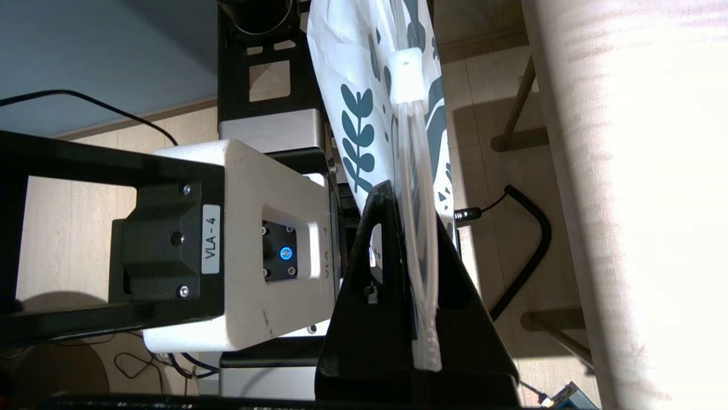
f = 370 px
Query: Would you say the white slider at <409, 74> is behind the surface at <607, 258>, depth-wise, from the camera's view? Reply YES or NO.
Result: NO
